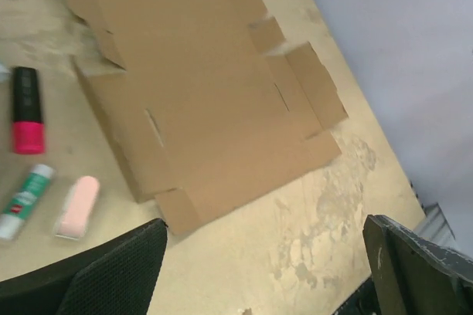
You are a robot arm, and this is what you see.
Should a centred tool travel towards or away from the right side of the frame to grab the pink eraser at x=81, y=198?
away from
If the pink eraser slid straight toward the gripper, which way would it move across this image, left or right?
right
